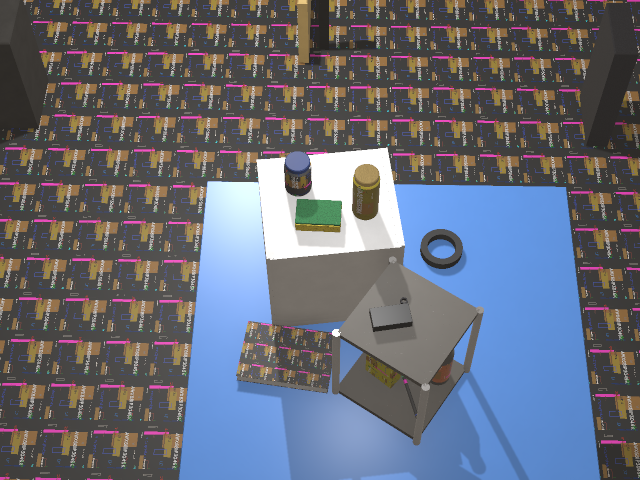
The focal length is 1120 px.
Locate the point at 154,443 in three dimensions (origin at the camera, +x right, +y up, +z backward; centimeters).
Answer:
(-51.2, -63.0, -347.8)

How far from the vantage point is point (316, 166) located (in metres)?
2.764

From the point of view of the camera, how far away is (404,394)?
9.111ft

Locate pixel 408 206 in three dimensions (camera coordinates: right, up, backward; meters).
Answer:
(0.244, 0.092, -3.101)

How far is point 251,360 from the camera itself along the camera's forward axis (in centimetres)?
281.7

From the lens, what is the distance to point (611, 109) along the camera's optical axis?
3917 millimetres

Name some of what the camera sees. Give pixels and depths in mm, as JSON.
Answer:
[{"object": "jar", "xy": [297, 174], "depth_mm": 2640}, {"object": "sponge", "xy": [318, 215], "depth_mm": 2643}]

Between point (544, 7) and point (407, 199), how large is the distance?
1.713 metres

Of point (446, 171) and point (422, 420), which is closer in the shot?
point (422, 420)

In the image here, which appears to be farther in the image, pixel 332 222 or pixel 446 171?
pixel 446 171

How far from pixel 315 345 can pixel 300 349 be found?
3.9cm

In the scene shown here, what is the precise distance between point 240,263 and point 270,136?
120.9 cm

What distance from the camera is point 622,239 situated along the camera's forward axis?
387.5 cm

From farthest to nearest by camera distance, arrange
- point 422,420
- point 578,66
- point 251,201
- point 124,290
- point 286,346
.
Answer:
point 578,66, point 124,290, point 251,201, point 286,346, point 422,420

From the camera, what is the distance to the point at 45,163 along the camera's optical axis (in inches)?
160.17

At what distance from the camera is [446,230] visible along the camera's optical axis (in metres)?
3.028

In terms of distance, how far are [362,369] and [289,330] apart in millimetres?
212

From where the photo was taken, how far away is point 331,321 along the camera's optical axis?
9.517 feet
